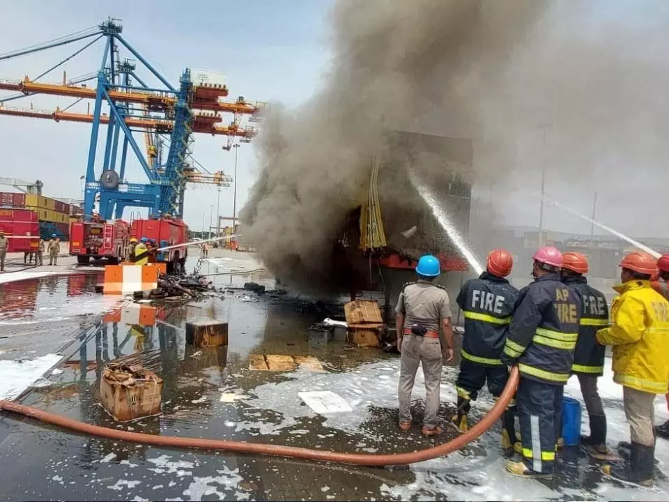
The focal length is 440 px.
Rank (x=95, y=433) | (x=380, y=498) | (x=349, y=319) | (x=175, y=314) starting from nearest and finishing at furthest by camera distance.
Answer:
(x=380, y=498), (x=95, y=433), (x=349, y=319), (x=175, y=314)

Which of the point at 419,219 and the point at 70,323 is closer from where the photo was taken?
the point at 70,323

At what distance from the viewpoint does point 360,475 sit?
118 inches

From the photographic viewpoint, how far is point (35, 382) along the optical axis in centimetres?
438

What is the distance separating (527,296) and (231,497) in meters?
2.44

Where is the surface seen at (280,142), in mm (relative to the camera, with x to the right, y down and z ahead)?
(-1442, -2873, 11488)

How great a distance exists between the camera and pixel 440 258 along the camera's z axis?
8464mm

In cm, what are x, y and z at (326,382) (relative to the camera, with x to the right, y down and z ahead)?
(-10, 149, 496)

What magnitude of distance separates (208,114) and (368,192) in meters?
36.9

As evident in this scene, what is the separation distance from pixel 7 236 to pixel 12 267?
4.77 ft

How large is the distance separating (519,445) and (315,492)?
5.51 ft

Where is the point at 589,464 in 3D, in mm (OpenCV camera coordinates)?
(1941, 1627, 3435)

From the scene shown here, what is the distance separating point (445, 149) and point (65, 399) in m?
7.72

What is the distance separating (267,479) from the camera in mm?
2878

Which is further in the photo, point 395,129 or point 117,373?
point 395,129

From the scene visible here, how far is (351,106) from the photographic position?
921cm

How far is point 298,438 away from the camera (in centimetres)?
349

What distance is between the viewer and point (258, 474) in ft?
9.62

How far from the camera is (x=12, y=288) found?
1096 cm

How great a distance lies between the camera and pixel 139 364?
5.13 metres

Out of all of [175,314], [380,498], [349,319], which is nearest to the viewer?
[380,498]

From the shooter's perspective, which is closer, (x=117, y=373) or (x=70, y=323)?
(x=117, y=373)

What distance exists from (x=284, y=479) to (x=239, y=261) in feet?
92.7
